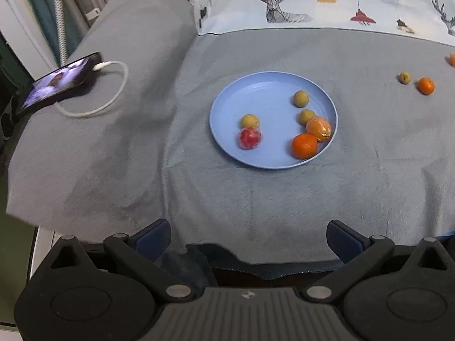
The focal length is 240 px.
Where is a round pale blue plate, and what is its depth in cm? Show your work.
Location: (225, 116)
Opposite edges: (210, 111), (336, 130)
Apparent size = sqrt((336 - 210)**2 + (130 - 111)**2) = 127 px
Physical size ~ 19.8 cm
Distance from the camera = focal length * physical size / apparent size = 240 * 19.8 / 127 = 37.4 cm
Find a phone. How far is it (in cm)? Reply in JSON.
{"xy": [60, 82], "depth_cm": 23.5}
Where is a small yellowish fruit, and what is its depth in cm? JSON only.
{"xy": [405, 77], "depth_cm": 39.8}
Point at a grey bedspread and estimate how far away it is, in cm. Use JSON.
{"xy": [370, 158], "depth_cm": 33.0}
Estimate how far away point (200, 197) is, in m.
0.32
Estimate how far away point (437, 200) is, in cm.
28.1
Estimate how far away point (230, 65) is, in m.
0.47
